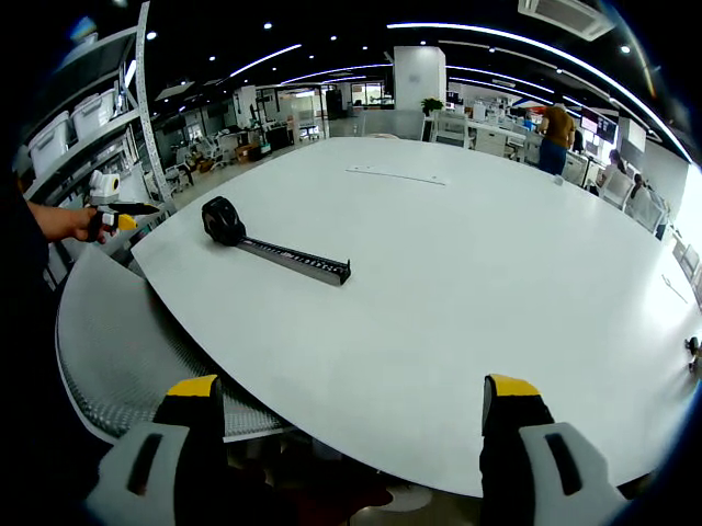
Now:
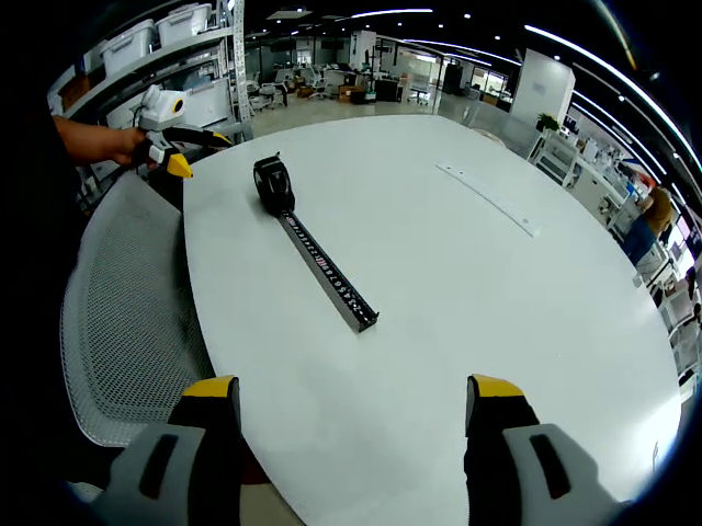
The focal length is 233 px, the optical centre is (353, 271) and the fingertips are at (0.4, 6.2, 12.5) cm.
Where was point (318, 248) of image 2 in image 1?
[279, 248]
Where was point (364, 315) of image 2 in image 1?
[338, 269]
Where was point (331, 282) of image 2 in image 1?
[302, 263]
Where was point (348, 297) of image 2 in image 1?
[320, 265]
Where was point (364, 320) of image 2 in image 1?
[340, 272]
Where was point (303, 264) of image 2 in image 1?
[271, 264]
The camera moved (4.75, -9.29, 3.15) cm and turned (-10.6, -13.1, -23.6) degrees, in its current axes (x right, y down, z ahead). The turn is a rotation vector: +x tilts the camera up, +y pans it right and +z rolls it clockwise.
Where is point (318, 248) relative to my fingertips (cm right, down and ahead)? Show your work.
Match in image 1: (279, 248)
Lens distortion: small
Without the rotation = (279, 248) rotated by (10.6, 13.1, 23.6) degrees = (355, 188)
Parallax in y = 188 − 248 = -60 px
Pixels from centre = 188 − 271 = -83 px
Depth = (focal length × move down − pixels from centre × move ahead) / parallax = (233 × (-9.29) − (-83) × 3.15) / (-60) = (-2164.57 − (-261.45)) / (-60) = -1903.12 / (-60) = 31.7 cm
Right of the camera ≈ -4.9 cm
Down from the camera ≈ -3.3 cm
From the fingertips = (right, down, depth) − fingertips = (-4.9, -3.3, 31.7) − (0.4, 6.2, 12.5) = (-5.3, -9.5, 19.2) cm
Would closing now pinch that exact spot? no
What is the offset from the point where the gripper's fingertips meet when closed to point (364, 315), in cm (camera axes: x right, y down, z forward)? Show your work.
Match in image 1: (338, 269)
Lens distortion: small
Without the rotation = (338, 269) rotated by (10.6, 13.1, 23.6) degrees = (402, 231)
Parallax in y = 231 − 315 = -84 px
Pixels from centre = 231 − 271 = -40 px
Depth = (focal length × move down − pixels from centre × move ahead) / parallax = (233 × (-9.29) − (-40) × 3.15) / (-84) = (-2164.57 − (-126)) / (-84) = -2038.57 / (-84) = 24.3 cm
Right of the camera = (x − centre x) × depth / focal length = (364 − 353) × 24.3 / 233 = 1.1 cm
Down from the camera = (y − centre y) × depth / focal length = (315 − 271) × 24.3 / 233 = 4.6 cm
From the fingertips = (right, down, depth) − fingertips = (1.1, 4.6, 24.3) − (0.4, 6.2, 12.5) = (0.7, -1.6, 11.8) cm
Would closing now pinch that exact spot? no
